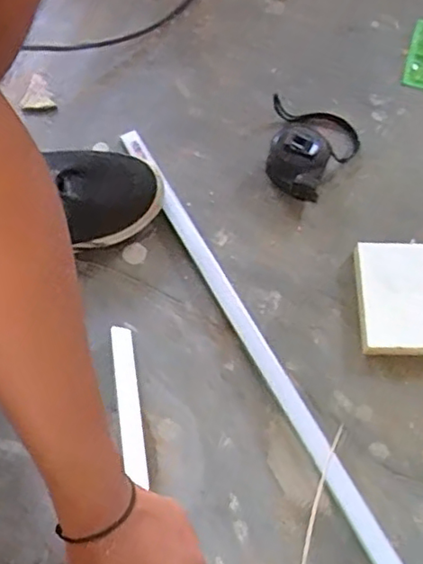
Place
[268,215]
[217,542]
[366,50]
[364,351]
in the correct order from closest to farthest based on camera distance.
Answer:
1. [217,542]
2. [364,351]
3. [268,215]
4. [366,50]

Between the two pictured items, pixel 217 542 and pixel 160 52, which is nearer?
pixel 217 542

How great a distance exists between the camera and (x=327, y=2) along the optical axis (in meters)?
0.718

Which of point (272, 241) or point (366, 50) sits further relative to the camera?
point (366, 50)

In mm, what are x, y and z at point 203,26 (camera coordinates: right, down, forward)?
(-9, -286, 697)

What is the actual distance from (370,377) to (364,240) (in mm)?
123

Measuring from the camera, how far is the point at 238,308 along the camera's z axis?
553 mm

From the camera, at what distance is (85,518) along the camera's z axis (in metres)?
0.368

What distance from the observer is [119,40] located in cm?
68.1

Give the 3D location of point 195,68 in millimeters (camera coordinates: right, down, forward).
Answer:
(-17, -230, 671)

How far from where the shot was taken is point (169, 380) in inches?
20.95

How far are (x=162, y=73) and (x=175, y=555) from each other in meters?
0.485

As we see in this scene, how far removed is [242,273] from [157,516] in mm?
241

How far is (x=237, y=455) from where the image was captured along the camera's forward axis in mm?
509

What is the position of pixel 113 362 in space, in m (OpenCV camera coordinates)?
(-0.084, 0.069, 0.532)

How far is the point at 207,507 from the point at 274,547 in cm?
5.9

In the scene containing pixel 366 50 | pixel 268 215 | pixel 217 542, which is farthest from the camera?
pixel 366 50

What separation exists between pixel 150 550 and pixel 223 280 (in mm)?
248

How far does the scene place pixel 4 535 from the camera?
0.480 m

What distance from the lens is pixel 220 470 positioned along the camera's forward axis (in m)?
0.505

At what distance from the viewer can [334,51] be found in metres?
0.667

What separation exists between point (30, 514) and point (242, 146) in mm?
393

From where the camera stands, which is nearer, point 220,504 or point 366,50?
point 220,504
